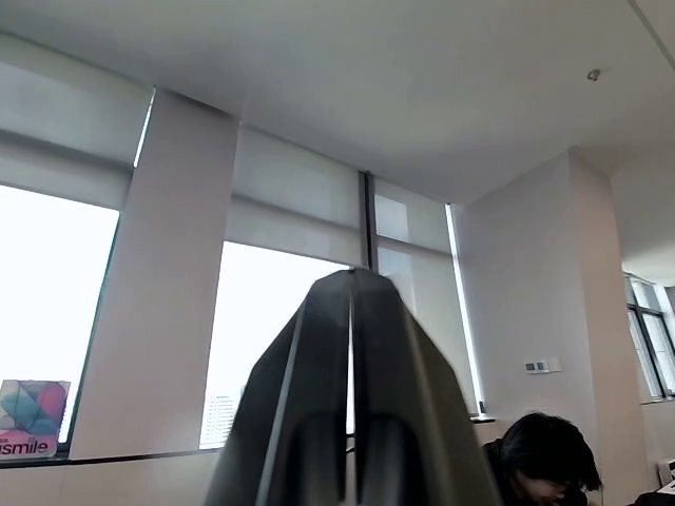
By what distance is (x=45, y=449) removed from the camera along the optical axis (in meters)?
1.196

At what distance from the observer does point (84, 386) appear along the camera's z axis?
1.274 metres
